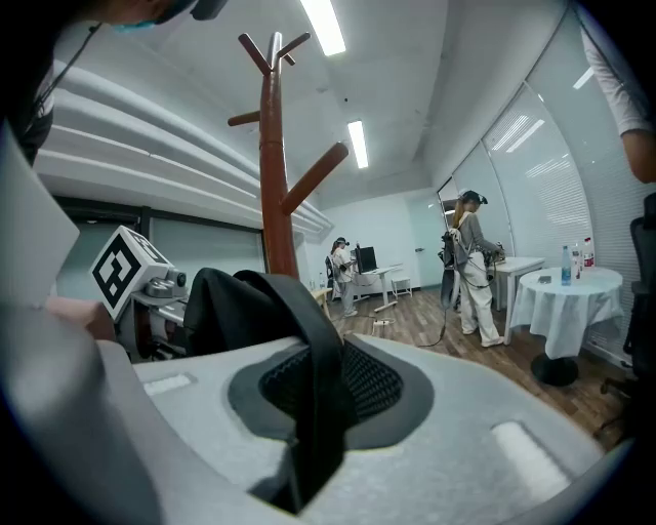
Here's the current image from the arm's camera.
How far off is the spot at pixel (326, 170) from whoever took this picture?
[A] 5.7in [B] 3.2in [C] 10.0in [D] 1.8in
A

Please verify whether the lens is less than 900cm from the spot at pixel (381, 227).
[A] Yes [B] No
A

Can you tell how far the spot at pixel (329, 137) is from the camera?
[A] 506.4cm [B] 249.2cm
B

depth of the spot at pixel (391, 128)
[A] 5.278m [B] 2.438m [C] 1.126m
B

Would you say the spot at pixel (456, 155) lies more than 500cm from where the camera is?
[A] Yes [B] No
B

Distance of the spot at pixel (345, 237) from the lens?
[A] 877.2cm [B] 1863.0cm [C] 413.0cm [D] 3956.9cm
C

